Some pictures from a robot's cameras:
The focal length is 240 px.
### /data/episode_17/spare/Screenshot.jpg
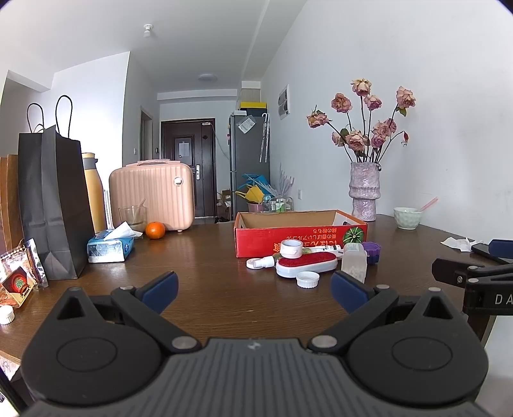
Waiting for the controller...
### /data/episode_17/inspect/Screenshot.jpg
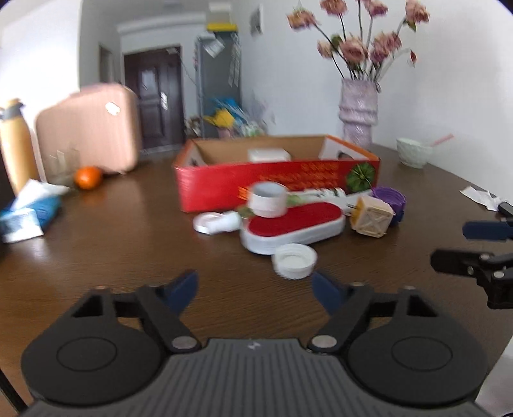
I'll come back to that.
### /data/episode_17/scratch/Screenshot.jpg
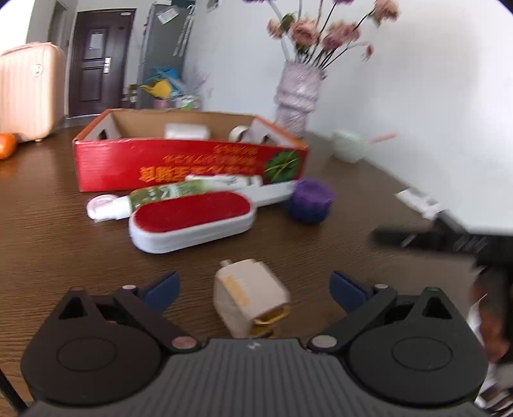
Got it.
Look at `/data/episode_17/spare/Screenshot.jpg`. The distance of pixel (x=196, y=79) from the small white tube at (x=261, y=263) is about 432 centimetres.
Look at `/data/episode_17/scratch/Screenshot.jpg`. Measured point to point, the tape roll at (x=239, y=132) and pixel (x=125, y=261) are 37 centimetres apart.
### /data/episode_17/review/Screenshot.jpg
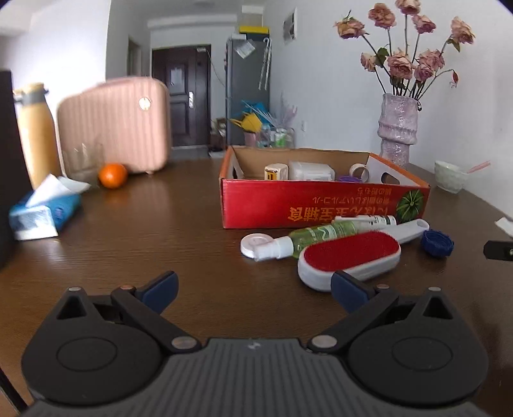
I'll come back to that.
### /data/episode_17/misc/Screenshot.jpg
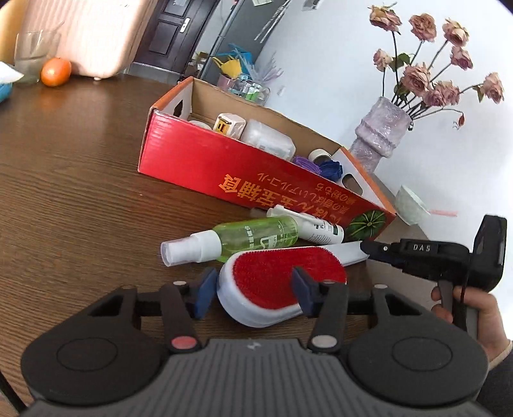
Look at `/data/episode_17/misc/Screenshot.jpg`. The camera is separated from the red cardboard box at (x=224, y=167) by 23 centimetres.
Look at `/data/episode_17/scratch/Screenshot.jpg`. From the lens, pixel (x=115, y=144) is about 24 centimetres away.
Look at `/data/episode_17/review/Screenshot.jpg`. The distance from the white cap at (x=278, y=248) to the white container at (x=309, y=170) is 25 centimetres.
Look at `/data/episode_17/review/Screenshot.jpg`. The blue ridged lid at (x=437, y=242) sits 26 centimetres from the camera.
